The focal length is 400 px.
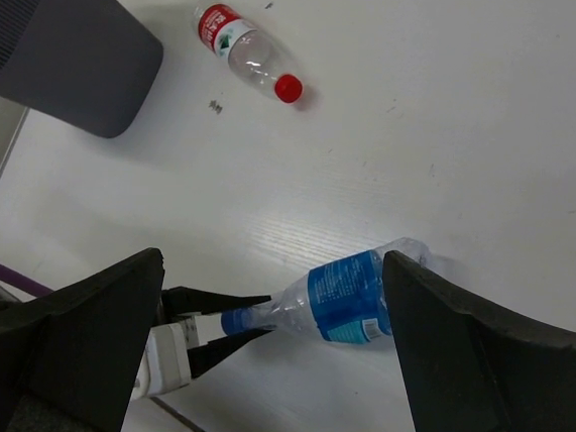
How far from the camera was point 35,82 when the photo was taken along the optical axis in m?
0.52

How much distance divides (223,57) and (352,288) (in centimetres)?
34.9

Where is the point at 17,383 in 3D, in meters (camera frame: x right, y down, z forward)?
(-0.049, 0.030, 0.071)

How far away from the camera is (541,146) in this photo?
0.35 meters

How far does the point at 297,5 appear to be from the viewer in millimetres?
544

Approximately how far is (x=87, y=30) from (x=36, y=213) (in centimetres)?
36.8

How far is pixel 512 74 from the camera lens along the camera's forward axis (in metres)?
0.38

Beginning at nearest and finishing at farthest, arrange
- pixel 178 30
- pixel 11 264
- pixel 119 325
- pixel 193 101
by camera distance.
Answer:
pixel 119 325
pixel 193 101
pixel 178 30
pixel 11 264

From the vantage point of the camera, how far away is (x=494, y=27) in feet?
1.31

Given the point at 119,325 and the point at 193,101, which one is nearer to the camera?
the point at 119,325

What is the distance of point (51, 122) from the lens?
2.594ft

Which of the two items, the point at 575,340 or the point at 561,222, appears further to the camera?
the point at 561,222

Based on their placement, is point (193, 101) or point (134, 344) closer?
point (134, 344)

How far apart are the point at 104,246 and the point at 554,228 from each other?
0.58 meters

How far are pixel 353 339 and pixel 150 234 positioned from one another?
34.2 centimetres

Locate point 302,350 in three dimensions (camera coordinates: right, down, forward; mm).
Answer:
(15, 139, 410)

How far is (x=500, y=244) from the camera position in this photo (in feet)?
1.14

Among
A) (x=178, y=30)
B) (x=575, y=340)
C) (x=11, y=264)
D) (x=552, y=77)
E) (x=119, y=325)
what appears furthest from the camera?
(x=11, y=264)

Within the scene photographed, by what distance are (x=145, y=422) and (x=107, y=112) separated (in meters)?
0.45

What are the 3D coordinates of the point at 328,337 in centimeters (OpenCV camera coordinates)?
(3.6, 10.8, 35.5)

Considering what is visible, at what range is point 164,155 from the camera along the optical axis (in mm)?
594

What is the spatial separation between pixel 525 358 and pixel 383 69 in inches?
17.31

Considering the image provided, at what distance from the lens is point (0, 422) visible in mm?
69
